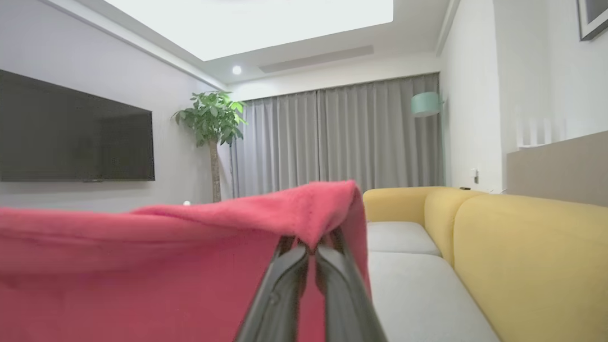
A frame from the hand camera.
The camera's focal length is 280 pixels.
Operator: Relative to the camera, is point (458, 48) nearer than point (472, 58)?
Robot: No.
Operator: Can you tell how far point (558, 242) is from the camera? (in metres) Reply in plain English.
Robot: Point (558, 242) appears at a camera distance of 0.52 metres.
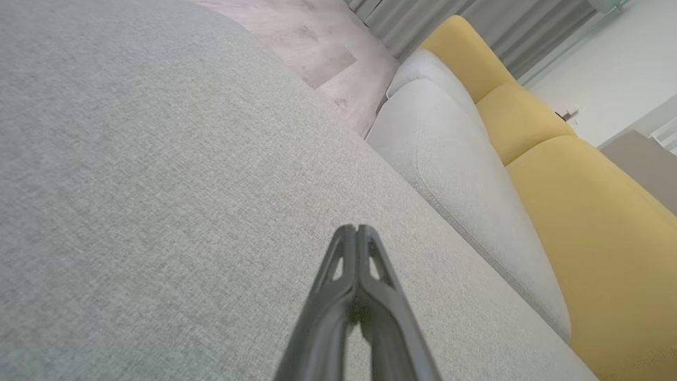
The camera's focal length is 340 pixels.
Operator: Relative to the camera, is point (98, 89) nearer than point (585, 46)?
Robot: Yes.
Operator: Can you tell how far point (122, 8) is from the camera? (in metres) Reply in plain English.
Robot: Point (122, 8) appears at a camera distance of 0.26 metres.
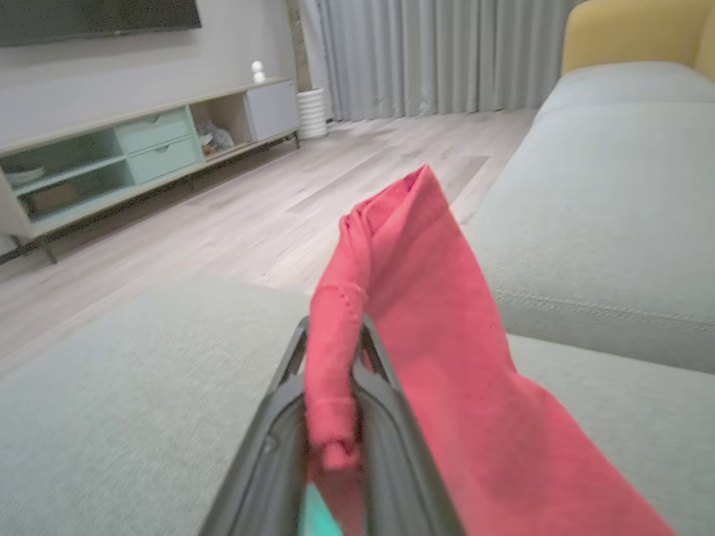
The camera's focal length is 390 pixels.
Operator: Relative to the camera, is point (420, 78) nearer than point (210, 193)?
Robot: No.
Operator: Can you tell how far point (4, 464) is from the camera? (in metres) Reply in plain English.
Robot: Point (4, 464) appears at a camera distance of 0.26 metres.
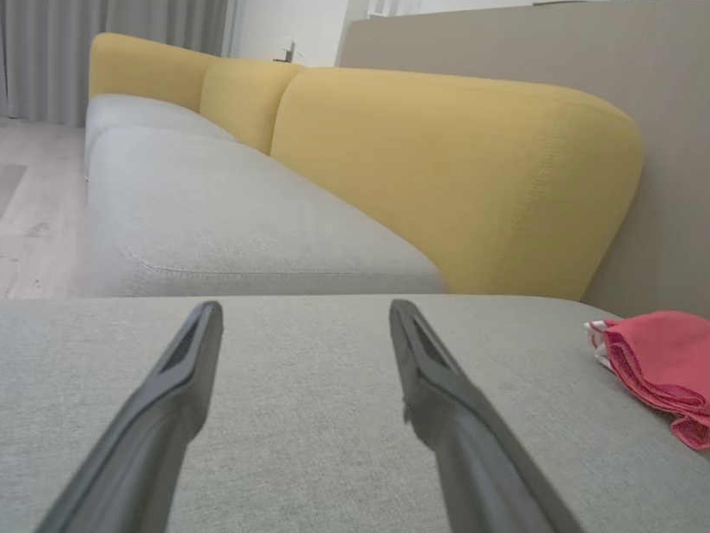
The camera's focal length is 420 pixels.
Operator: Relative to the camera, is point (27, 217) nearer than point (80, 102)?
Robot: Yes.
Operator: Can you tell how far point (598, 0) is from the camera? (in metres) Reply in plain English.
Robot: Point (598, 0) appears at a camera distance of 0.95 metres.
